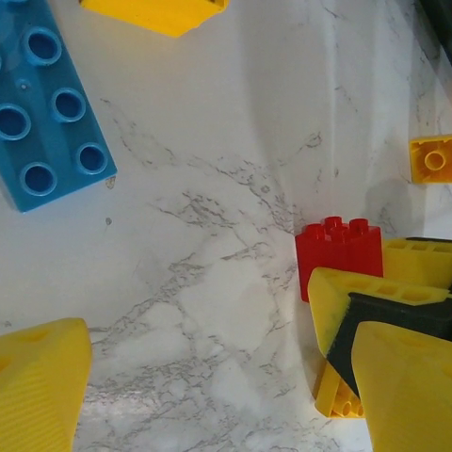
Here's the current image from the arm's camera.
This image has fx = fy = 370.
Q: Which side edge of the image does the red lego at (337,245) manage to be nearer to than the yellow lego at (168,18), right or left?
A: right
Q: If y increases upward from the bottom of the image, is the y of the long blue lego at (0,51) minus the y of the red lego at (337,245) positive or negative?
A: positive
Q: If the long blue lego at (0,51) were pushed sideways until it fit snugly against the yellow lego at (168,18), which way would it travel in the photo, left or right?
A: right
Q: If the camera's view of one object were obstructed by the other after lining them up, which would be getting obstructed, the long blue lego at (0,51) or the red lego at (337,245)?
A: the red lego
Q: If the arm picks up objects in order from the left of the image to the right, which does it grab first, the red lego at (337,245) or the long blue lego at (0,51)?
A: the long blue lego
Q: Turn the image upside down: which of the long blue lego at (0,51) or the red lego at (337,245) would now appear lower?
A: the long blue lego
